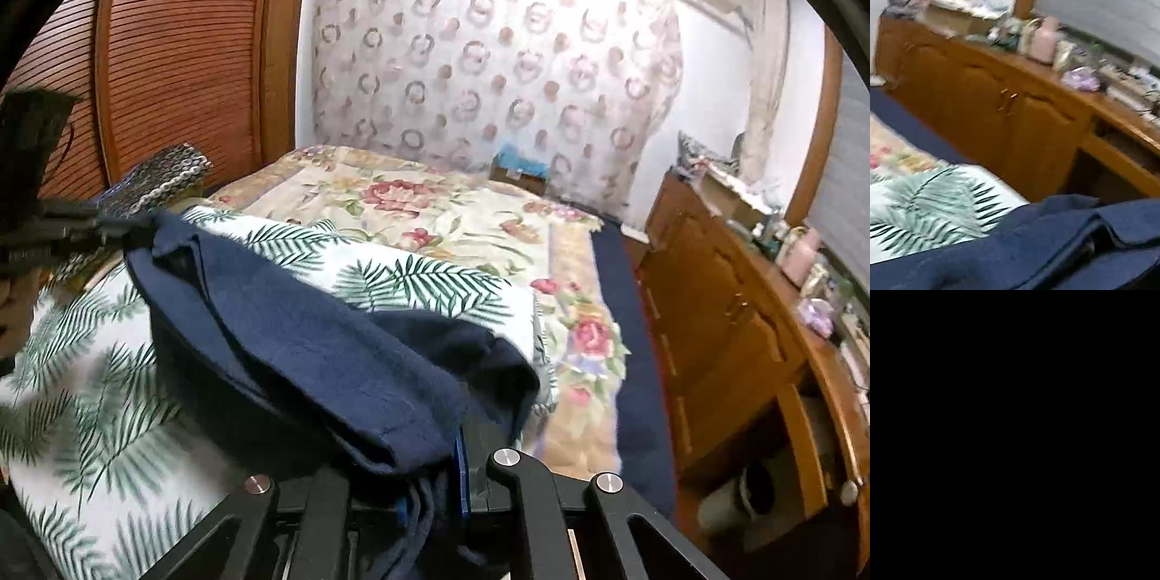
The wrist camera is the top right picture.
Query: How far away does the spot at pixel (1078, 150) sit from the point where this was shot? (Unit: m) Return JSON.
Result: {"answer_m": 1.3}
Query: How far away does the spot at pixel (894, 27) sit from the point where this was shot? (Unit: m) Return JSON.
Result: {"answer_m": 1.8}
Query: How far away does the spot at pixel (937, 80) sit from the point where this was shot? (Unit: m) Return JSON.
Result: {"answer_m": 1.7}
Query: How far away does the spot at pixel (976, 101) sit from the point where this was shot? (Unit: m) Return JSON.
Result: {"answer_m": 1.5}
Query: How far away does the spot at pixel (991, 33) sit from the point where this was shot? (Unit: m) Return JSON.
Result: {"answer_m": 1.7}
